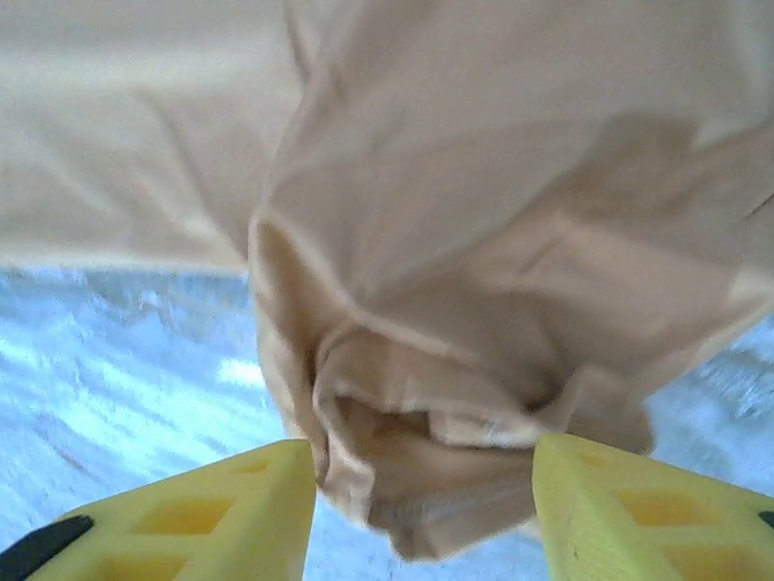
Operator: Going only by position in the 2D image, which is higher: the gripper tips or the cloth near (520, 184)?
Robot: the cloth near (520, 184)
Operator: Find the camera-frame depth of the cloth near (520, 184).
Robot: 14.6 cm
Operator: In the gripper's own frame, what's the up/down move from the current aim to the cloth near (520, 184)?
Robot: up: 3.1 cm
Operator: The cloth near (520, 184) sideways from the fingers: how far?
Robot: right: 2.8 cm
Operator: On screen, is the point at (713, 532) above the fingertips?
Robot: no
